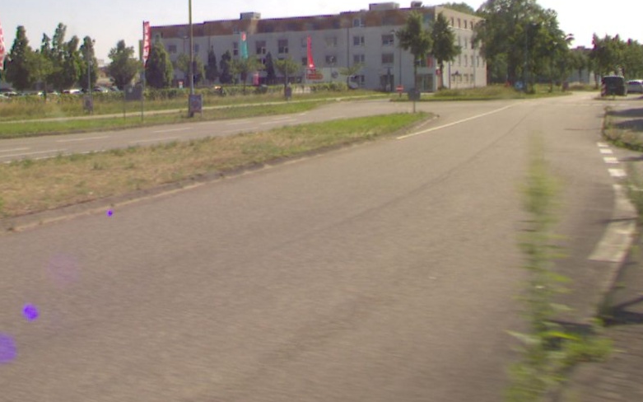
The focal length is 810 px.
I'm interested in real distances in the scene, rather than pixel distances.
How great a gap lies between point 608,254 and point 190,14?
34490 millimetres

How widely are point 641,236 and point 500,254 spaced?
1.90 metres

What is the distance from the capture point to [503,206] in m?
11.5

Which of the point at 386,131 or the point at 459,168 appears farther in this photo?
the point at 386,131

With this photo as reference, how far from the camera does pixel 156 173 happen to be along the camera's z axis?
1402cm

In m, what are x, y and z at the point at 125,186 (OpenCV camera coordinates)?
(-2.99, -0.19, 12.08)

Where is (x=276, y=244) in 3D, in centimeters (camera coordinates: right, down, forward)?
(-48, 42, 836)

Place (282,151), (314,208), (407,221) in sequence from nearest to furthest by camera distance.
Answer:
(407,221) < (314,208) < (282,151)

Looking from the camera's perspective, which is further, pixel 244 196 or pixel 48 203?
pixel 244 196

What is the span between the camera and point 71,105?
51603mm

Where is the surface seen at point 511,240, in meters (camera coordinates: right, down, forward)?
(1.91, 0.37, 8.91)

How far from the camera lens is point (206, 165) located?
49.3 feet

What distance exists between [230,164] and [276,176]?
142 cm

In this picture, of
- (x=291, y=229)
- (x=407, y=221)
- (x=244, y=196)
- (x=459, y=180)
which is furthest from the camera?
(x=459, y=180)

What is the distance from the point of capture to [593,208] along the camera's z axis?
11.5 metres

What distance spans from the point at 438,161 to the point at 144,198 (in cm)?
845

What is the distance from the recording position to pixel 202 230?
9.11 m

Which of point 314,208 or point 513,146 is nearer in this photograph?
point 314,208

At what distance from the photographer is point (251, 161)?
52.2ft

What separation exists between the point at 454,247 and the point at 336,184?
5299 millimetres

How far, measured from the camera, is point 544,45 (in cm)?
7632

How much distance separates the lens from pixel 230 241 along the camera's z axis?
8.47 metres

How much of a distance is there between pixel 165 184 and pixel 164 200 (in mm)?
1056
